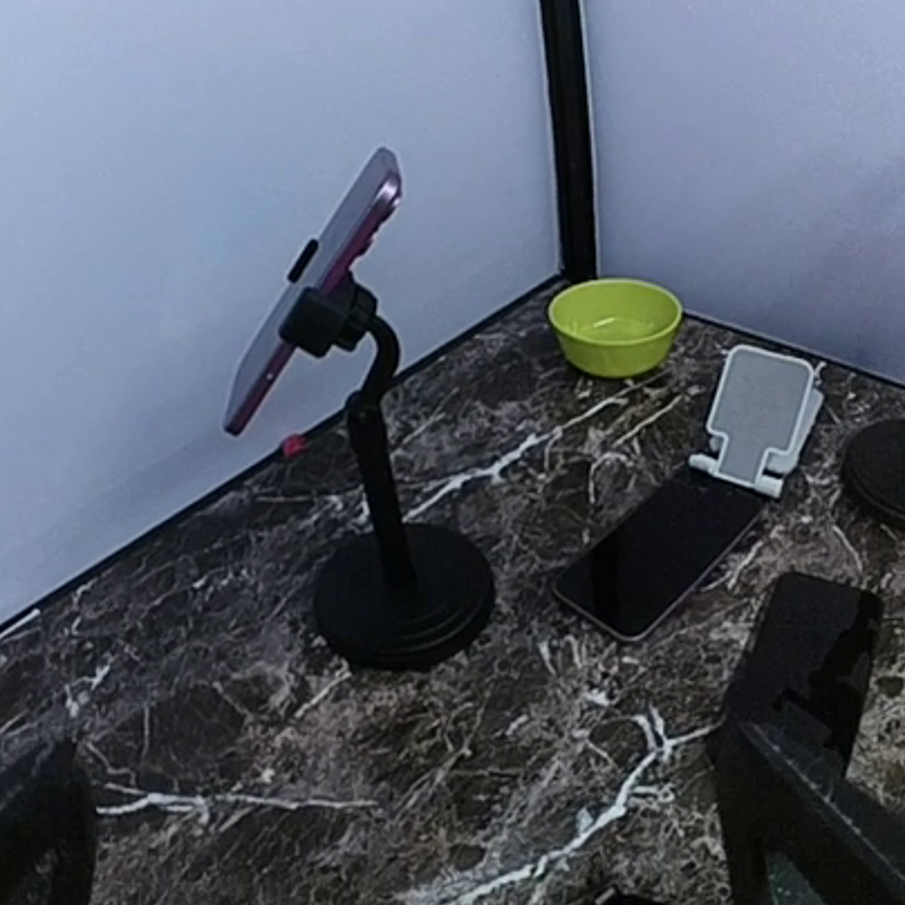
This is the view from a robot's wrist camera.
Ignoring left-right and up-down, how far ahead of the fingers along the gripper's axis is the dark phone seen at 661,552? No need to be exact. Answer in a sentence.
Along where the gripper points, the separation between its tips and the dark phone seen at 661,552 is 31 centimeters.
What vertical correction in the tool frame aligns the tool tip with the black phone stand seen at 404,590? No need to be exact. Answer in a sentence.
For the arm to point straight at the black phone stand seen at 404,590, its up/down shift in the tool frame is 21 centimeters down.
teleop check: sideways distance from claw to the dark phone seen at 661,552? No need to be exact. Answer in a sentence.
Measured sideways from the fingers, the position of the dark phone seen at 661,552 is 16 centimeters right.
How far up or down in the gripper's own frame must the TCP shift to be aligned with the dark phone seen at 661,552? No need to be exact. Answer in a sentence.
The TCP, moving up or down in the gripper's own frame to center on the dark phone seen at 661,552, needs to go 19 centimeters down.
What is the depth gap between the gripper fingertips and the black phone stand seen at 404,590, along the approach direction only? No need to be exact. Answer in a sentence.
The remaining forward travel before the fingers are even with the black phone stand seen at 404,590 is 30 centimeters.
